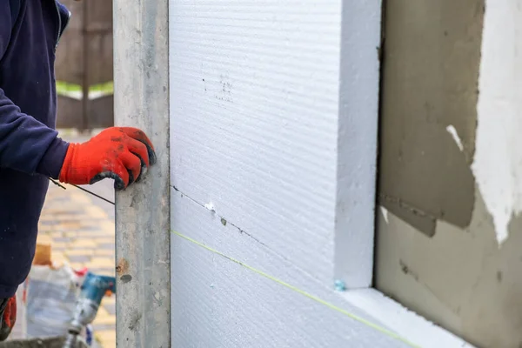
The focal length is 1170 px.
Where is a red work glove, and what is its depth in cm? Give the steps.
Location: (109, 157)
Endpoints: (60, 171), (153, 147)
Size in pixels = sqrt((153 - 60)**2 + (171 - 147)**2) = 96 px
Physical size ~ 15.5 cm
Depth = focal length * physical size / size in pixels = 1170 * 15.5 / 96 = 188.9 cm
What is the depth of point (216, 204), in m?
1.807
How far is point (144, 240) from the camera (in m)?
1.914
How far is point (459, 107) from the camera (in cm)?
154.1
